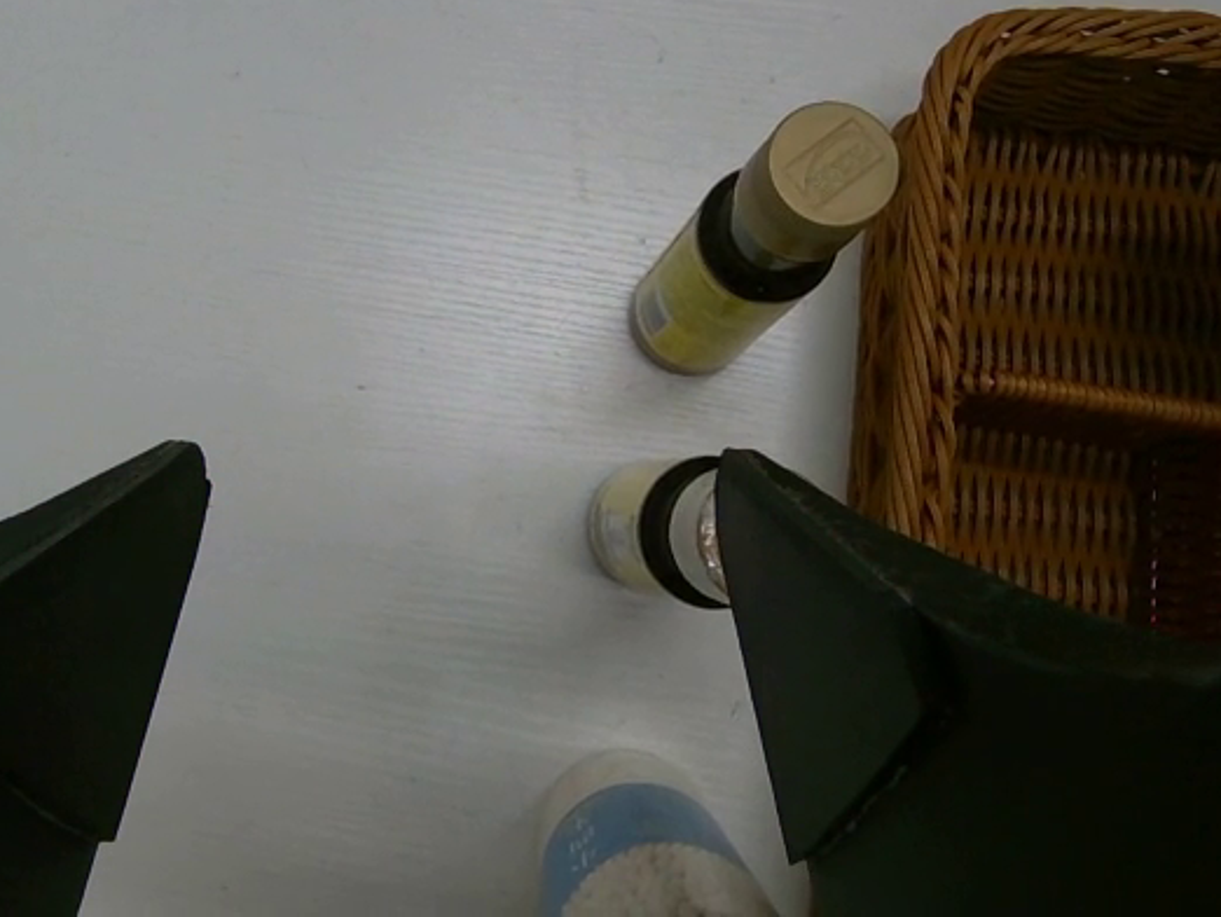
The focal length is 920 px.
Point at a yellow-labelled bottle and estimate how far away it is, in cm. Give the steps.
Location: (756, 249)
Endpoints: (713, 189), (812, 288)
Size in the image = sqrt((812 - 713)**2 + (288 - 189)**2) = 140 px
Actual size ~ 3.5 cm
Distance from the camera = focal length * actual size / size in the image = 920 * 3.5 / 140 = 23.0 cm
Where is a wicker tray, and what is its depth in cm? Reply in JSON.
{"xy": [1053, 424], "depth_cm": 29.4}
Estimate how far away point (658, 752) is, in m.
0.312
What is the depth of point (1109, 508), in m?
0.316
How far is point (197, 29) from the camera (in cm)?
35.9
